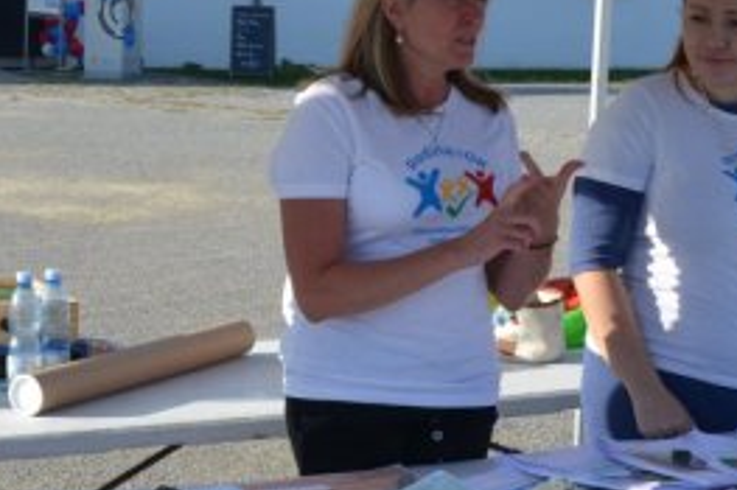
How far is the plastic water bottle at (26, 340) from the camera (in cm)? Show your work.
Edge pixels: (21, 271), (21, 410)
Actual size ≈ 29.8 cm
Size in the image = 410 - 271 = 139 px
Focal length ≈ 2090 px
Depth = focal length · actual size / size in the image = 2090 · 29.8 / 139 = 448.1 cm
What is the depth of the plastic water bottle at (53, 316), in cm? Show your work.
Edge pixels: (53, 268), (56, 365)
Actual size ≈ 21.1 cm
Size in the image = √((56 - 53)² + (365 - 268)²) = 97 px
Depth = focal length · actual size / size in the image = 2090 · 21.1 / 97 = 454.6 cm
